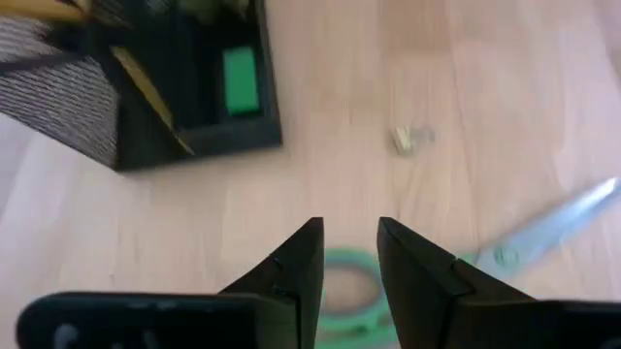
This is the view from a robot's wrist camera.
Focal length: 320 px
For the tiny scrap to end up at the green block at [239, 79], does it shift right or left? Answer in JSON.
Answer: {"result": "left"}
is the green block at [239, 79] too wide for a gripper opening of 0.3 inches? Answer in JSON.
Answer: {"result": true}
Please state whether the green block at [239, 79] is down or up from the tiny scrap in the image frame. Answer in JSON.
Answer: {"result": "up"}
